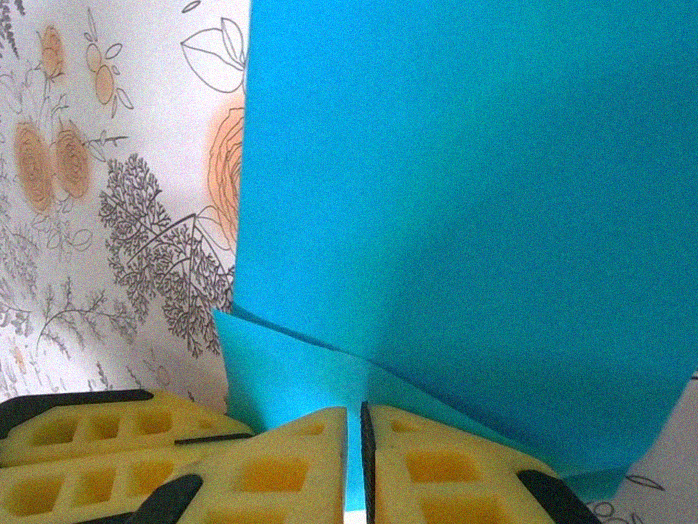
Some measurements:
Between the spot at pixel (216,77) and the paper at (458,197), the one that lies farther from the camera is the spot at pixel (216,77).
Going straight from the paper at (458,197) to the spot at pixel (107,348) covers 0.17 m.
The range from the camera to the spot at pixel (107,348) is 0.18 m.
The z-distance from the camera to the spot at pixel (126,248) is 0.15 m.
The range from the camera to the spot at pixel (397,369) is 0.09 m.
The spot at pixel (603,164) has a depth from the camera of 0.06 m.
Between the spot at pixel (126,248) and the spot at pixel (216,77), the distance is 0.08 m.
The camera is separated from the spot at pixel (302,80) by 0.09 m.
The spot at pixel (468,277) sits 0.08 m from the camera.
